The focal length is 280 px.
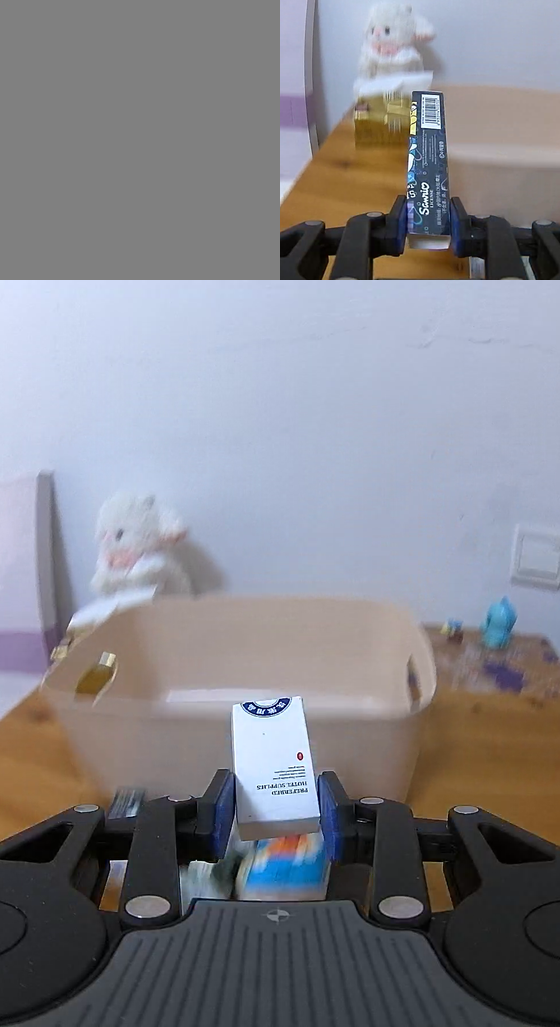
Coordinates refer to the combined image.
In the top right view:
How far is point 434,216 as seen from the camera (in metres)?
0.140

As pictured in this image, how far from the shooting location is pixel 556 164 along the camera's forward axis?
26.4 cm

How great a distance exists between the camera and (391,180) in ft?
1.400

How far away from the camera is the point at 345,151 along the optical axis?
19.10 inches

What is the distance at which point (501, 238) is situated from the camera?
86mm

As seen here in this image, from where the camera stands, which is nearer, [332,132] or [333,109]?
[332,132]

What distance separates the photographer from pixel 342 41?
2.250ft

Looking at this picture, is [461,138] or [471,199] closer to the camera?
[471,199]

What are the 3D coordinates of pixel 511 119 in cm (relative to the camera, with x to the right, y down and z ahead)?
(15.7, -3.5, 46.7)

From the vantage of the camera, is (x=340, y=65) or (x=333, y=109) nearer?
(x=340, y=65)

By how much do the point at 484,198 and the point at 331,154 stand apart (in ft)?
0.955

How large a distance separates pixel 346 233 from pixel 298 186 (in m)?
0.355

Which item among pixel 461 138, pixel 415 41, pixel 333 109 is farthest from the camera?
pixel 333 109

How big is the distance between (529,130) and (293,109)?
22.17 inches

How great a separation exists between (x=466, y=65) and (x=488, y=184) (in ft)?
1.525

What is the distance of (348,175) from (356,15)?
428 mm

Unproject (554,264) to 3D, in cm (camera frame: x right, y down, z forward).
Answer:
(3.8, 3.6, 6.9)

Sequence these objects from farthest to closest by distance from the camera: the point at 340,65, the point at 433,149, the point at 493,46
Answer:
1. the point at 340,65
2. the point at 493,46
3. the point at 433,149

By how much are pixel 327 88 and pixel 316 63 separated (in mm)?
78

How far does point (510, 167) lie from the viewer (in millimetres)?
269

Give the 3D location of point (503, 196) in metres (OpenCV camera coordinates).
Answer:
(0.091, 0.062, 0.295)

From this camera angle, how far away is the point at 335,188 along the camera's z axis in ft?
1.332

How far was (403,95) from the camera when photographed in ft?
1.626
